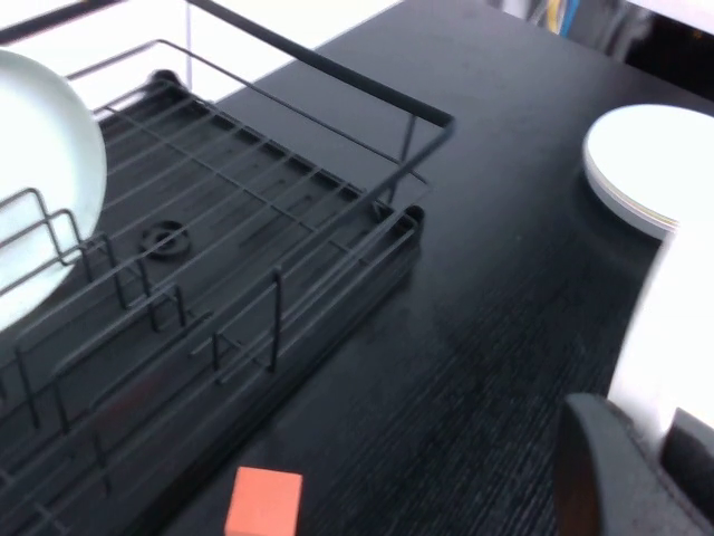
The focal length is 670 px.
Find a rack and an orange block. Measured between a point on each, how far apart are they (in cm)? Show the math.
Rack: at (279, 223), depth ≈ 58.8 cm
Orange block: at (264, 503), depth ≈ 37.7 cm
Gap across the image ≈ 17.3 cm
Depth gap = 58.8 − 37.7 = 21.1 cm
Total distance = √(gap across the image² + depth gap²) = √(17.3² + 21.1²) = 27.3 cm
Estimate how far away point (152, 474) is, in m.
0.403
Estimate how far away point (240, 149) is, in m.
0.660
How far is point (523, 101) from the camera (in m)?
0.807
